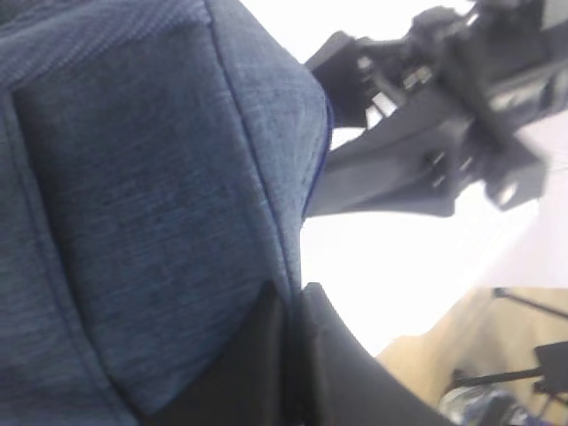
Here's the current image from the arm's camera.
Along the viewing direction, how far away is the point at (340, 410)?
64 millimeters
What's the depth of the blue fabric at (151, 194) in this frame?
108 millimeters
Range to the point at (386, 396)?
68 millimeters
